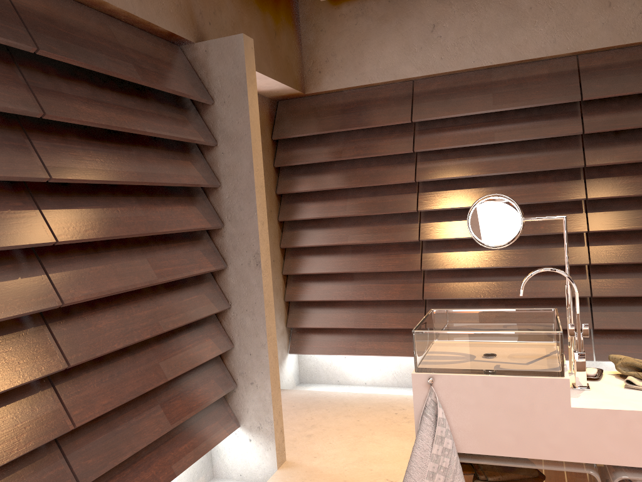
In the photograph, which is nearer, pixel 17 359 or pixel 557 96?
pixel 17 359

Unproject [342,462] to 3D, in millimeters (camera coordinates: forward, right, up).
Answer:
(2611, 99, -1041)

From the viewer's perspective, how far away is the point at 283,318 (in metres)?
3.92

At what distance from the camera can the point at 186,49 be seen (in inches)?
102

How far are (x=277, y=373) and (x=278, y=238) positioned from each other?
4.64ft

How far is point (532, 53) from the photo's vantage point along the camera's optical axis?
332 cm

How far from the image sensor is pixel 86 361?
176 cm

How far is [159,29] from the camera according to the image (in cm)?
236

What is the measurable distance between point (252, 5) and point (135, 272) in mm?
1847

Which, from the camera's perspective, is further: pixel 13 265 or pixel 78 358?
pixel 78 358

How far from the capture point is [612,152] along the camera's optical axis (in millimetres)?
3171

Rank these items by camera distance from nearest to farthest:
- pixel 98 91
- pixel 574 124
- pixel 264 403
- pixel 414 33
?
pixel 98 91 → pixel 264 403 → pixel 574 124 → pixel 414 33

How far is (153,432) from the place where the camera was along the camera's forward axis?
2.06 m

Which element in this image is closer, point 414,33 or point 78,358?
point 78,358

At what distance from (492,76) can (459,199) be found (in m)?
0.79

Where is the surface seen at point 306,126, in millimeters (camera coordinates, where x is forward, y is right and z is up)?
(3804, -101, 783)

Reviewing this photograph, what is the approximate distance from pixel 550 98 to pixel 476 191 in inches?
26.7

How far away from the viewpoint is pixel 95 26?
202 cm

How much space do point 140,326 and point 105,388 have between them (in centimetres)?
25

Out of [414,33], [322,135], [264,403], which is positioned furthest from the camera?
[322,135]

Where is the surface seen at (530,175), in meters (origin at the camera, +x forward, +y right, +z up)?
(3.39, 1.27, 0.40)

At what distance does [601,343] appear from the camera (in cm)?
328

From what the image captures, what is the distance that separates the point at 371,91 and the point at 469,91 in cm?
65
